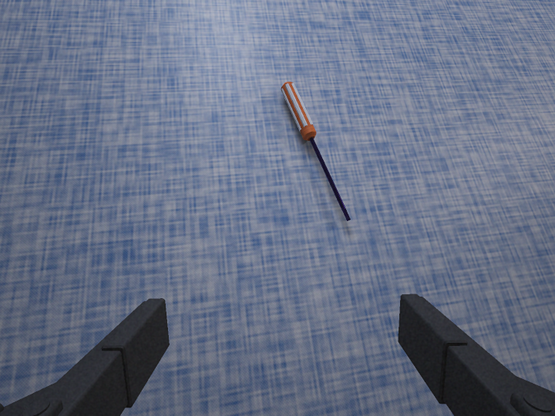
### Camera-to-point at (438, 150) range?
Maybe 0.256 meters.

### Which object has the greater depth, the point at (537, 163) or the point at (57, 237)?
Farther: the point at (537, 163)

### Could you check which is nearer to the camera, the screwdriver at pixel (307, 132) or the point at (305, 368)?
The nearer one is the point at (305, 368).

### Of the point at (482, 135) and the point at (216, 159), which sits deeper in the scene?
The point at (482, 135) is more distant.

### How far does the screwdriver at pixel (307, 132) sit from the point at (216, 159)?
Somewhere around 0.082 meters.

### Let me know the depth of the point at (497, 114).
Depth: 0.278 meters.

